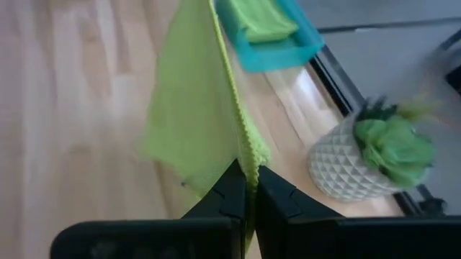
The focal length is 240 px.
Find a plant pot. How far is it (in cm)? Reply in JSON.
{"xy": [349, 182], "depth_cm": 34.9}
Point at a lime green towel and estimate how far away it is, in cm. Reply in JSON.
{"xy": [268, 26], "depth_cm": 55.5}
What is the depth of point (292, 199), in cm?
6.8
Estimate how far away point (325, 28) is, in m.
2.113
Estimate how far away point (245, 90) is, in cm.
49.1
